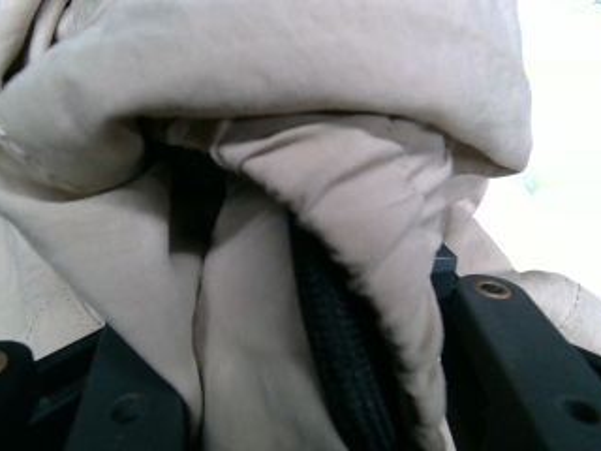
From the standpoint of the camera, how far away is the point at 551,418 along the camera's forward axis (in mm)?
52

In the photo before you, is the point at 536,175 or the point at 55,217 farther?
the point at 536,175

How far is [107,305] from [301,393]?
0.032 meters

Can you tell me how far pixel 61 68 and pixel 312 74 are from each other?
3.3 cm

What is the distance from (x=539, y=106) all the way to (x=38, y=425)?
1.460 feet

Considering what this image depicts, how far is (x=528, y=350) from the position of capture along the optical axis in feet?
0.207

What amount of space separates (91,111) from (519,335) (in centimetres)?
7.1

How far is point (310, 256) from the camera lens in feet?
0.201

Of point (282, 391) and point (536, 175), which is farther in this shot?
point (536, 175)

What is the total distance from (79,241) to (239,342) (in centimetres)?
2.9

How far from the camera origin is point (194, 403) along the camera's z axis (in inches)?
2.32

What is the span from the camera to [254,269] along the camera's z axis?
0.215ft

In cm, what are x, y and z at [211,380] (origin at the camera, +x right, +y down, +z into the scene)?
(-1.4, 2.4, 6.2)

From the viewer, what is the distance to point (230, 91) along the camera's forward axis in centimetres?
5.3

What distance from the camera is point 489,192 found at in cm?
36.0

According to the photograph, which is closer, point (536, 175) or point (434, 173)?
point (434, 173)

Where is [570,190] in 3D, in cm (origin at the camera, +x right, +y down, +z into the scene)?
(23.6, -3.1, 37.3)

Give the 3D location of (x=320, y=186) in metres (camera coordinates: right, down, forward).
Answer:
(0.003, -0.005, 0.058)

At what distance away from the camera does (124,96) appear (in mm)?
52

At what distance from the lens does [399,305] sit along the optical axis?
61 mm
